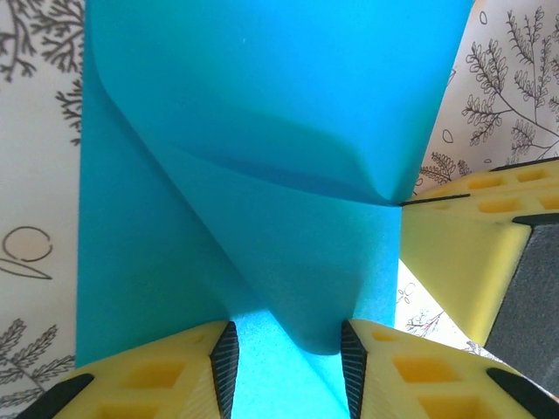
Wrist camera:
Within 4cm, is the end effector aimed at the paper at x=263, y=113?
no
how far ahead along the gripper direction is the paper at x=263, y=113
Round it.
1cm
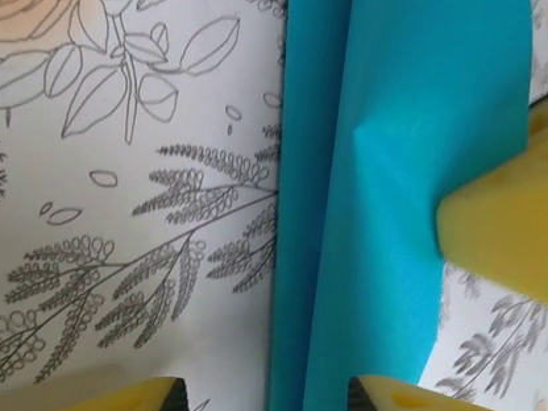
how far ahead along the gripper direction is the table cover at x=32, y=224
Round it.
1cm
